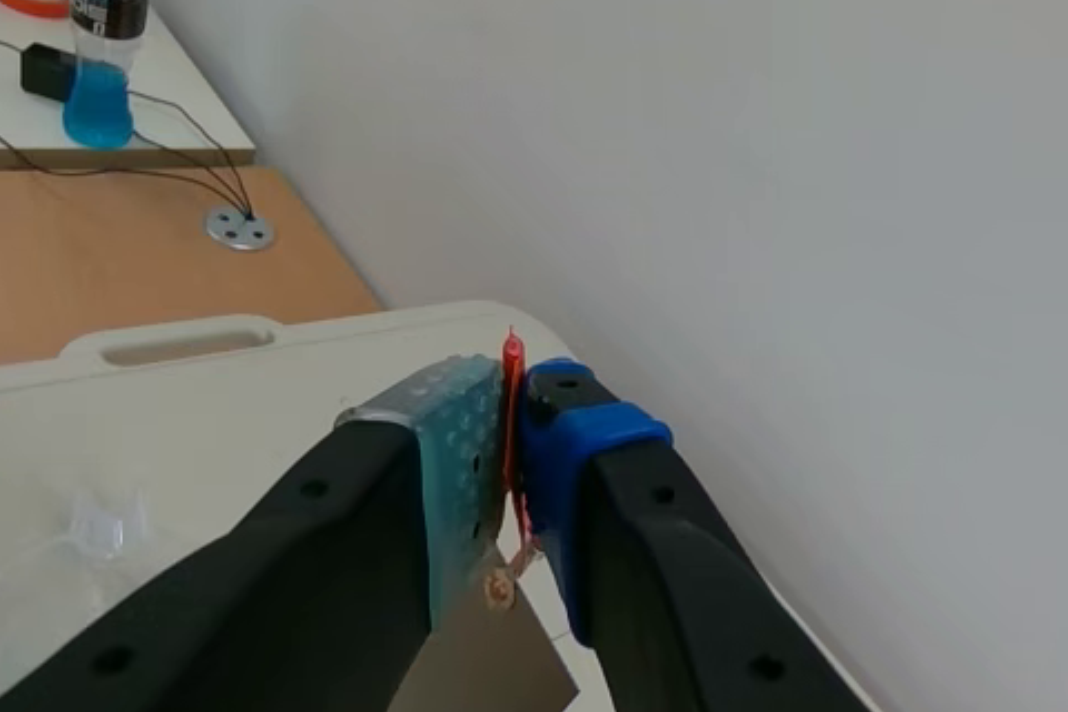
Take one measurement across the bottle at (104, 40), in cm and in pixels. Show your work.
Actual size: about 6.4 cm
Endpoints: (75, 39), (139, 43)
Apparent size = sqrt((139 - 75)^2 + (43 - 39)^2) = 64 px
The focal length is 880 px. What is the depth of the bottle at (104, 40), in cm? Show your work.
Distance = focal length * actual size / apparent size = 880 * 6.4 / 64 = 88.0 cm
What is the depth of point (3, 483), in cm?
42.4
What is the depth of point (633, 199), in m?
0.719
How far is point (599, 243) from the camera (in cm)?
75.5
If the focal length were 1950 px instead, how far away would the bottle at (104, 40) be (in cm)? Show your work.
Distance = focal length * actual size / apparent size = 1950 * 6.4 / 64 = 195.0 cm
